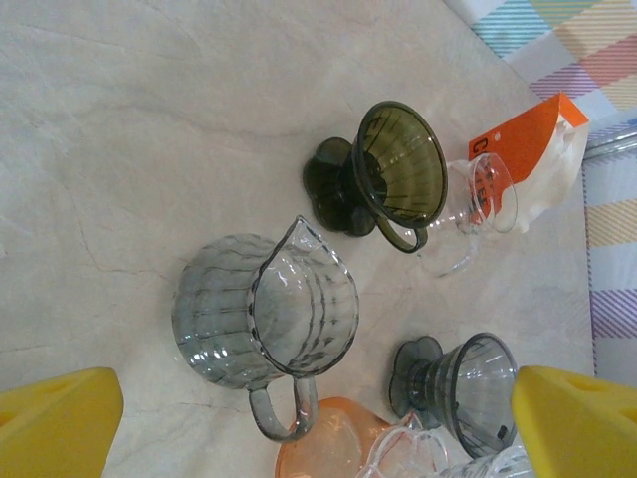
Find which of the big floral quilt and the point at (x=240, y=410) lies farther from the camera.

There isn't a big floral quilt in this view.

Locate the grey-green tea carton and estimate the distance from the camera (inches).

I can't tell, because I don't see any grey-green tea carton.

So how far is the point at (x=258, y=174) from the orange label at pixel (x=537, y=164)? [inches]

12.2 inches

